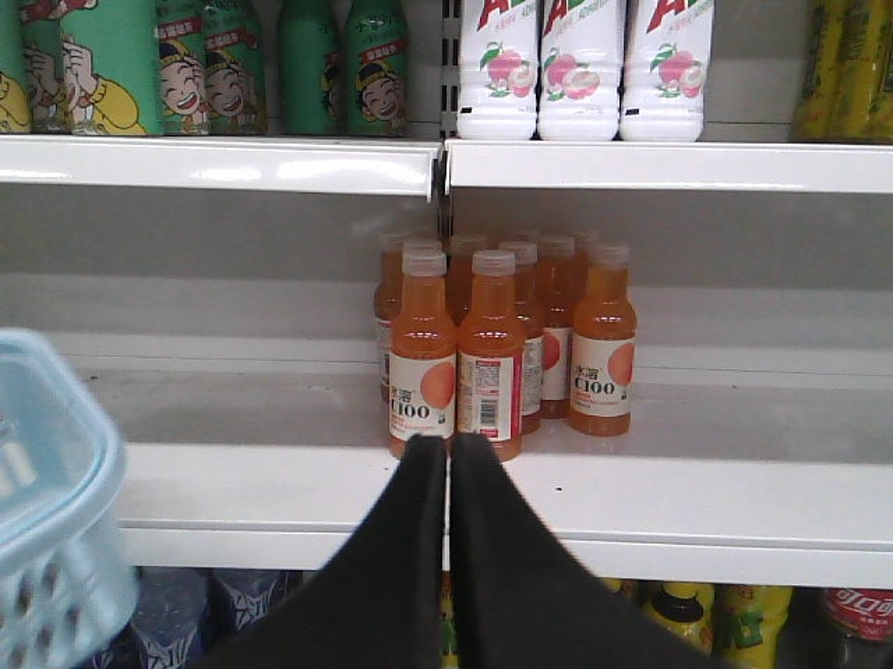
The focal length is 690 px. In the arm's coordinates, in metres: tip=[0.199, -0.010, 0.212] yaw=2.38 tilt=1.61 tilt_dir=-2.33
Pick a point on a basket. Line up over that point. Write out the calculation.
Basket: pixel (66, 577)
Going straight down, the gripper lands: below the picture
Error right in the picture ≈ -0.158 m
Error up in the picture ≈ 0.153 m
Picture right, in the arm's axes = (cos(yaw), sin(yaw)) = (cos(2.38), sin(2.38)) = (-0.724, 0.690)
Picture up, in the arm's axes = (-sin(yaw), cos(yaw)) = (-0.690, -0.724)
Move = error right × picture right + error up × picture up = -0.158 × (-0.724, 0.690) + 0.153 × (-0.690, -0.724) = (0.009, -0.220) m
Goal = tip + move = (0.199, -0.010) + (0.009, -0.220) = (0.208, -0.230) m
Length of the move = √(0.009² + (-0.220)²) = 0.220 m
Lined up before moving (within 0.02 m)? 0.220 ≥ 0.02, so no
